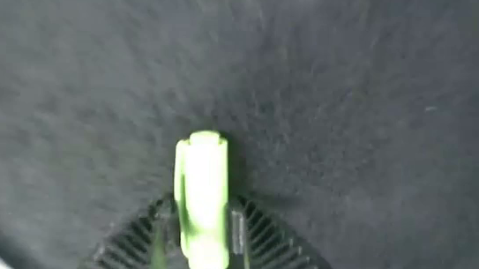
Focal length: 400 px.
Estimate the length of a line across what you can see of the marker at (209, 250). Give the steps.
True span ≈ 1.4 cm
Opposite edges: (182, 250), (227, 250)
Span in pixels = 227 - 182 = 45 px
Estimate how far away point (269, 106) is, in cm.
11.7
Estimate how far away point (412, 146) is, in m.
0.12
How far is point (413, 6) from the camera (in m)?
0.11
